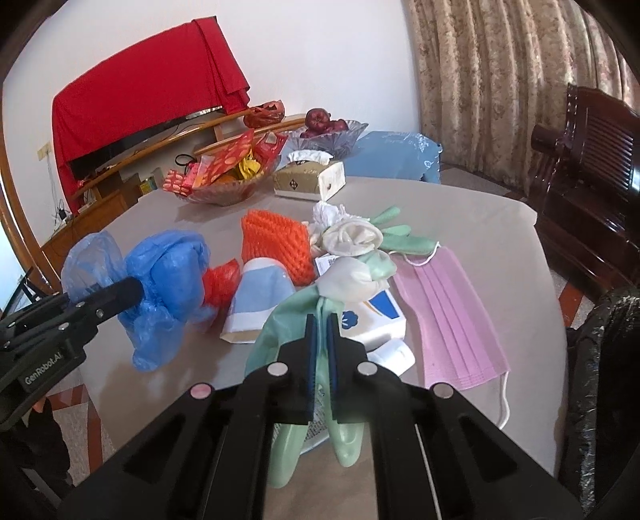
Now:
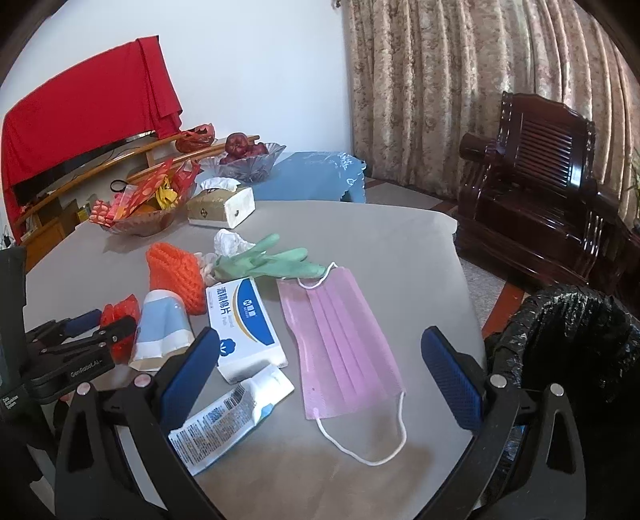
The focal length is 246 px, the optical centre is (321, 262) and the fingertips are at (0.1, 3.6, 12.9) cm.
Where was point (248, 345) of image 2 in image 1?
[371, 319]
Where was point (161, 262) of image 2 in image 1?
[264, 229]
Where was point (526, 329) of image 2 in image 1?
[603, 322]
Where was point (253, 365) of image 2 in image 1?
[376, 338]
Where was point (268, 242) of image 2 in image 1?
[388, 215]
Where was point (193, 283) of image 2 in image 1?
[302, 253]
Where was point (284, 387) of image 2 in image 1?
[407, 361]
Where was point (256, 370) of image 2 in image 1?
[378, 344]
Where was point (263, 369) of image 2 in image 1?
[386, 342]
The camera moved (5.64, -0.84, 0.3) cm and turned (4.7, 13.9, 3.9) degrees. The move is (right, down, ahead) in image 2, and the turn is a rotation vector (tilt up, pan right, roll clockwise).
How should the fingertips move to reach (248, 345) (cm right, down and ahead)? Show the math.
In image 1: (371, 319)
Lens distortion: too large to triangulate
Estimated depth ≈ 18.1 cm
Right of the camera ≈ -5.8 cm
Down from the camera ≈ 6.6 cm
Offset = (right, down, depth) - fingertips = (-5.8, 6.6, 18.1) - (0.1, 3.6, 12.9) = (-5.9, 3.0, 5.2) cm
Between the fingers? no
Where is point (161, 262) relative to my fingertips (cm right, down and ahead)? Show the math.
In image 1: (264, 229)
Lens distortion: too large to triangulate
Estimated depth ≈ 23.4 cm
Right of the camera ≈ -18.0 cm
Down from the camera ≈ 0.0 cm
Offset = (right, down, depth) - fingertips = (-18.0, 0.0, 23.4) - (0.1, 3.6, 12.9) = (-18.1, -3.6, 10.5) cm
Between the fingers? no
